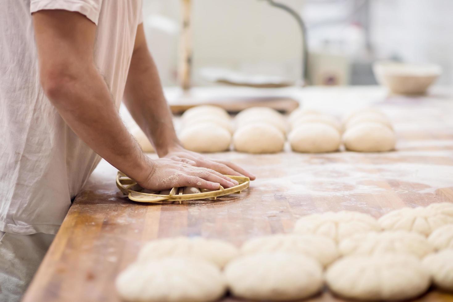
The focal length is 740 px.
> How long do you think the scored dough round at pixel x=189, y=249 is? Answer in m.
0.151 metres
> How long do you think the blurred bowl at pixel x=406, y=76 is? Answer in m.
0.240 metres
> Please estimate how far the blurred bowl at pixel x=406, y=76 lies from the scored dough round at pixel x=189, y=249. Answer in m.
1.825 metres
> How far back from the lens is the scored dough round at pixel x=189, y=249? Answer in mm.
1155 millimetres
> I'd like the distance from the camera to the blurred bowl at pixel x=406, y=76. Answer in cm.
276.9 centimetres
